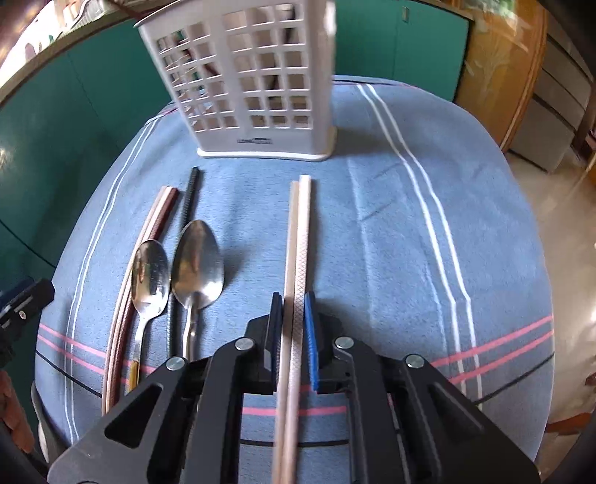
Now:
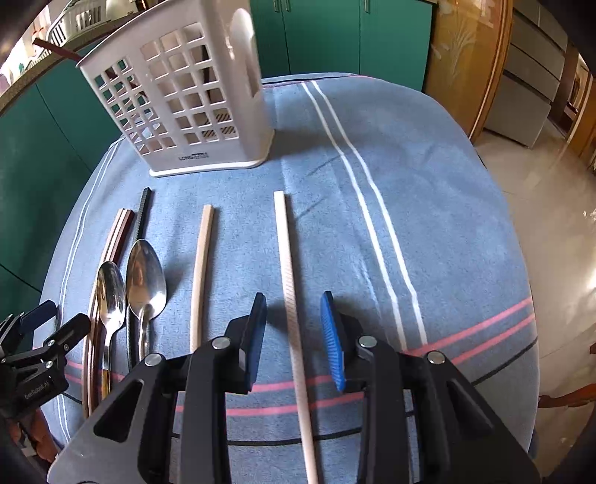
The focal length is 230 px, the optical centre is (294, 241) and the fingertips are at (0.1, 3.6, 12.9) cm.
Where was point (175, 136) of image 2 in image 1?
[239, 116]
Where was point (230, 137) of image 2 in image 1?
[301, 127]
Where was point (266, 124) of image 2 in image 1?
[330, 120]
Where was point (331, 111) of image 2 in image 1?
[390, 117]
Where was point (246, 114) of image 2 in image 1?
[322, 106]
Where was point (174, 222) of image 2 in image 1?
[231, 206]
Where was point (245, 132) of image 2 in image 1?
[319, 124]
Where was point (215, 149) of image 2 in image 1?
[281, 137]
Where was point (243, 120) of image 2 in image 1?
[320, 111]
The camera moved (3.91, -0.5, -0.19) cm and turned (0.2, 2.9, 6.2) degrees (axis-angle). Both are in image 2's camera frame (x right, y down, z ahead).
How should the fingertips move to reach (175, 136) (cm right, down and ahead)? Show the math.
In image 1: (239, 116)
Lens distortion: too large to triangulate
Depth by eye: about 16.3 cm
Right of the camera: about -10.3 cm
Down from the camera: about -9.0 cm
From the fingertips = (right, down, depth) - fingertips = (-10.3, -9.0, 16.3) - (0.1, 3.6, 12.9) = (-10.4, -12.6, 3.4) cm
If I closed now, would that point be between the fingertips? no
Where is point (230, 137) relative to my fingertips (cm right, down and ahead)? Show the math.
In image 1: (301, 127)
Lens distortion: too large to triangulate
Depth by eye: about 16.6 cm
Right of the camera: about -5.1 cm
Down from the camera: about -8.4 cm
From the fingertips = (right, down, depth) - fingertips = (-5.1, -8.4, 16.6) - (0.1, 3.6, 12.9) = (-5.2, -12.0, 3.7) cm
If I closed now, would that point be between the fingertips? no
